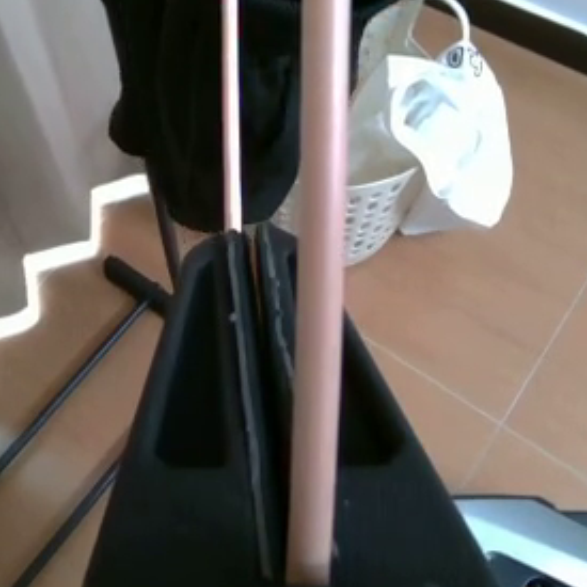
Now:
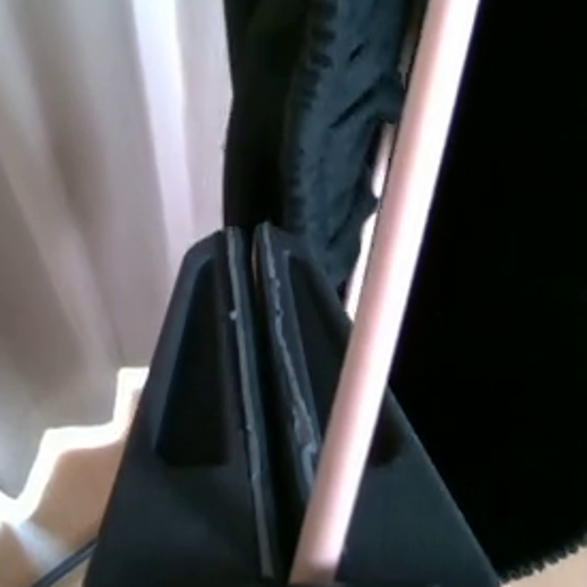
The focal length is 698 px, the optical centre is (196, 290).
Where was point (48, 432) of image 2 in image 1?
out of view
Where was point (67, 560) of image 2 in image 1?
[14, 443]
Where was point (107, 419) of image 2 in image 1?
[22, 305]
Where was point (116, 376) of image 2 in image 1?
[21, 264]
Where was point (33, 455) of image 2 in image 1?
out of view
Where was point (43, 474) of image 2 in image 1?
out of view
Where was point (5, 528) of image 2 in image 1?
out of view
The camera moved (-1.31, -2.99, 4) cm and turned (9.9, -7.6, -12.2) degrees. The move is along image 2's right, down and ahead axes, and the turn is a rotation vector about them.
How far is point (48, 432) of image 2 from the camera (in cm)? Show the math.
In image 1: out of view, so can't triangulate
Estimated depth ≈ 118.3 cm
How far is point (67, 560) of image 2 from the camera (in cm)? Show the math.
In image 1: (14, 443)
Lens distortion: small
Without the rotation = (14, 443) rotated by (-9.9, 7.6, 12.2) degrees = (62, 534)
Shift in y = 534 - 560 = -26 px
Pixels from centre = 534 - 290 = 244 px
Depth = (focal length * move down - pixels from centre * move ahead) / shift = (698 * (-2.99) - 244 * 4) / (-26) = (-2087.02 - 976) / (-26) = -3063.02 / (-26) = 117.8 cm
